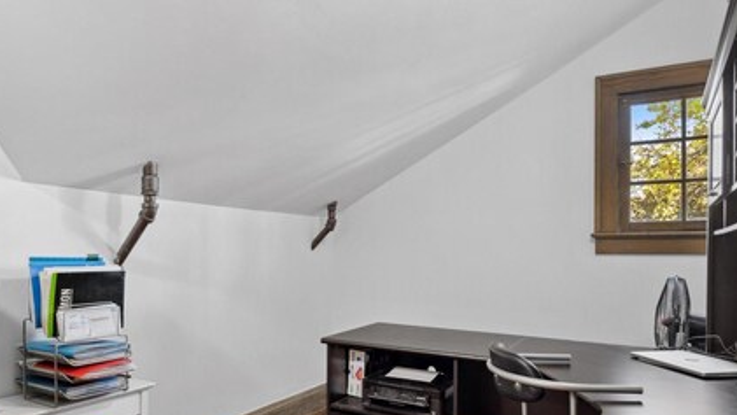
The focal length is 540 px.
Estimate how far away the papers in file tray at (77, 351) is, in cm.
204.3
